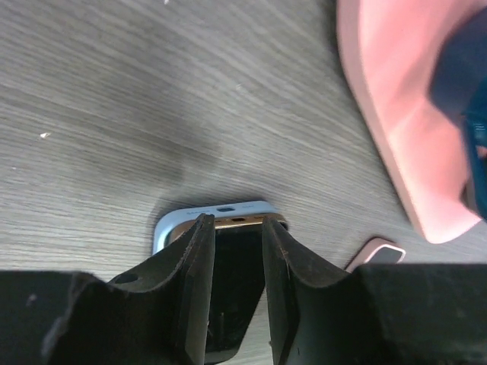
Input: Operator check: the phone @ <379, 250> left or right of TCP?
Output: Hmm, right.
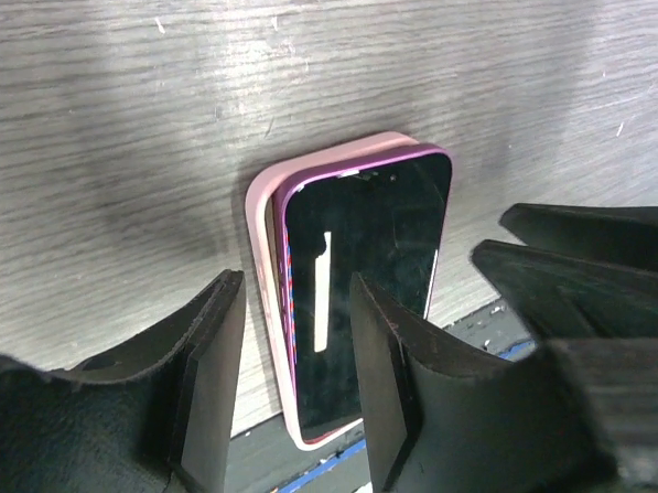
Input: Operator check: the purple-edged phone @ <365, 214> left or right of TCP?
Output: Hmm, right.
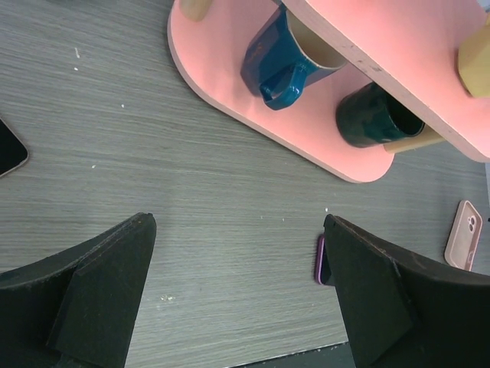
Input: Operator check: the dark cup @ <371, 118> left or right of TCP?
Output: Hmm, right.
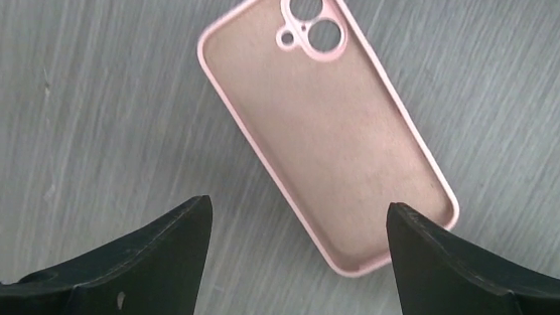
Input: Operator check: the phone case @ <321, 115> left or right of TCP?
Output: Hmm, right.
